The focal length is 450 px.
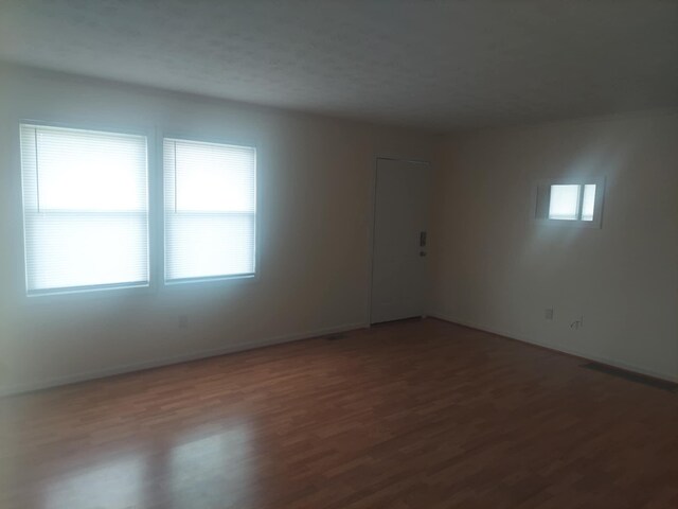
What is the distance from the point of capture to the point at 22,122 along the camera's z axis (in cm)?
341

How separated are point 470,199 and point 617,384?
2663 millimetres

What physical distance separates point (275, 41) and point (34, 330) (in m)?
2.90

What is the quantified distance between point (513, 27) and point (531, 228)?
10.4 feet

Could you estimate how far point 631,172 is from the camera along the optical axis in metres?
4.34

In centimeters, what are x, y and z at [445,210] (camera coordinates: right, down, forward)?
(143, -59, 612)

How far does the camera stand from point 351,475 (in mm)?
2584

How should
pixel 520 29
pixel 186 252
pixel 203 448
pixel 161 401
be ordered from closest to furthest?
1. pixel 520 29
2. pixel 203 448
3. pixel 161 401
4. pixel 186 252

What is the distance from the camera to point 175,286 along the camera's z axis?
4238mm

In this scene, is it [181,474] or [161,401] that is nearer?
[181,474]

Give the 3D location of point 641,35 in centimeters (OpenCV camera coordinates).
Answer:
(162, -117, 243)

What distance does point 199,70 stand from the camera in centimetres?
334

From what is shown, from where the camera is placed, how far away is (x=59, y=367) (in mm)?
3727

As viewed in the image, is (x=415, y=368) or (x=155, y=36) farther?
(x=415, y=368)

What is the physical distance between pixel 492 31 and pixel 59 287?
11.9 feet

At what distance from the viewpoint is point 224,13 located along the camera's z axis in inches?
91.0

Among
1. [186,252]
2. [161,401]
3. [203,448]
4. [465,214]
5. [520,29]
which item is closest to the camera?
[520,29]

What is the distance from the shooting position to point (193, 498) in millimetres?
2352

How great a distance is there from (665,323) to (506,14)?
136 inches

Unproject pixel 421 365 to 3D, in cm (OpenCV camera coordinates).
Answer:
(80, 108, 443)

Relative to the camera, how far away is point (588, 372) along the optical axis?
171 inches

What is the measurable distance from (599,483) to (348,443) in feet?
4.79

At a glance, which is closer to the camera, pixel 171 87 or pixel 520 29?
pixel 520 29
